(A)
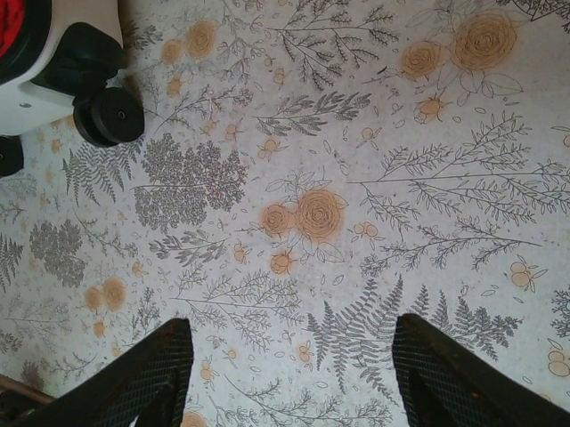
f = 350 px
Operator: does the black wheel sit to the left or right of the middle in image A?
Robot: Left
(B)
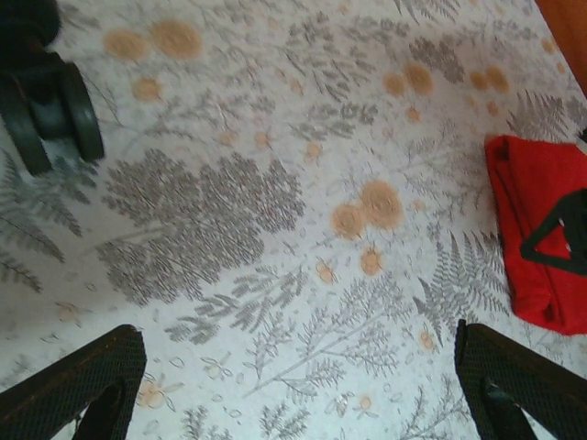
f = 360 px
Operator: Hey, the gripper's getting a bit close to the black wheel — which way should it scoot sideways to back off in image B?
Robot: Right
